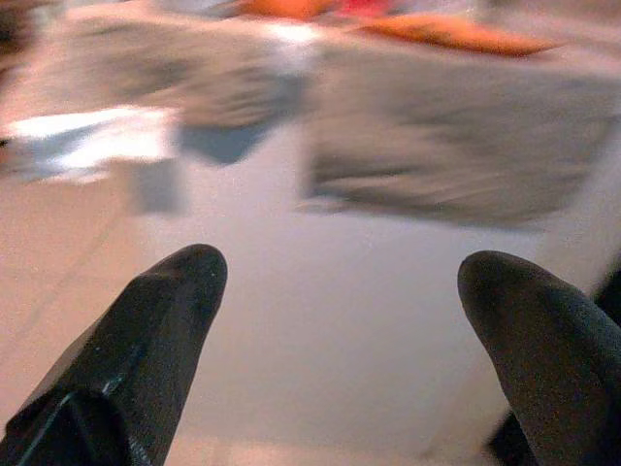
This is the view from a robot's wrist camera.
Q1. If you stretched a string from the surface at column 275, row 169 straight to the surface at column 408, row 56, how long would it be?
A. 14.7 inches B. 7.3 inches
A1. B

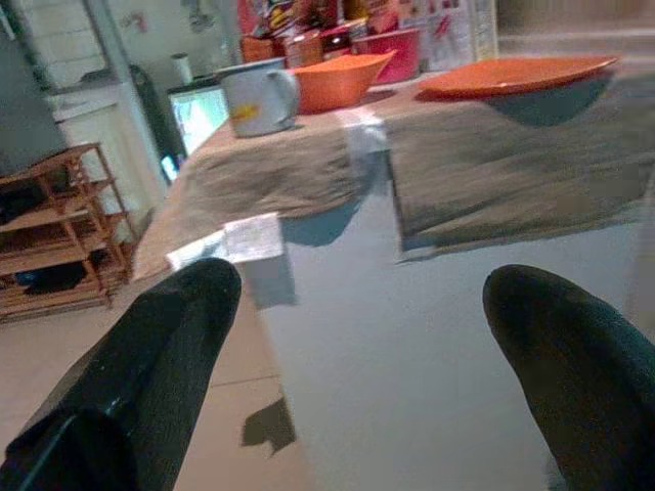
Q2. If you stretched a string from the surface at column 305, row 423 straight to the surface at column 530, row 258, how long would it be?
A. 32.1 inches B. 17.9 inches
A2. B

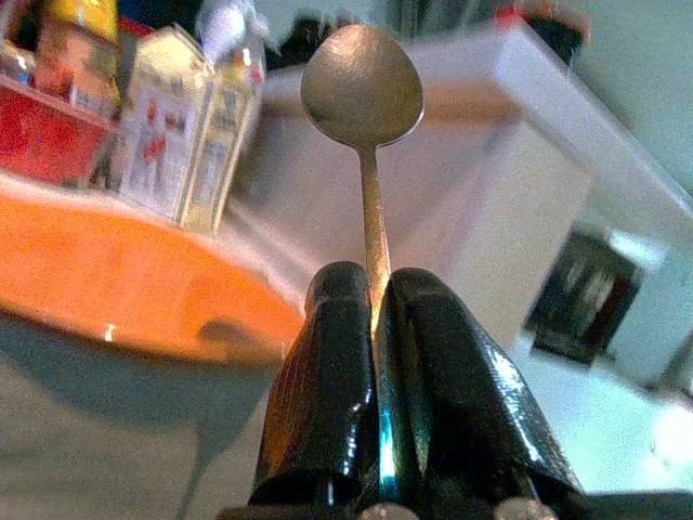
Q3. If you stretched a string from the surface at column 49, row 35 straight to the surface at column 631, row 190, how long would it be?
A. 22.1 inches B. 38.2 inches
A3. A

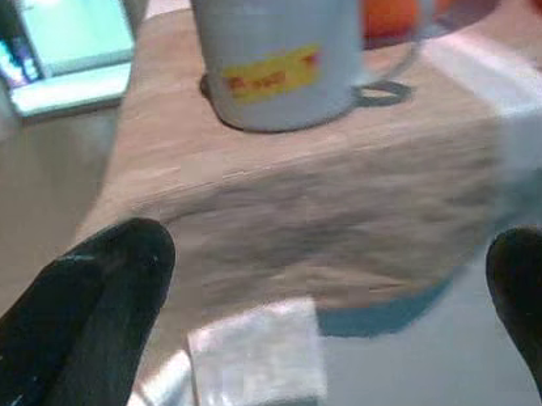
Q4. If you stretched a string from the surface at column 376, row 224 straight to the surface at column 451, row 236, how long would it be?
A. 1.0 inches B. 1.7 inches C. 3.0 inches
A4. B

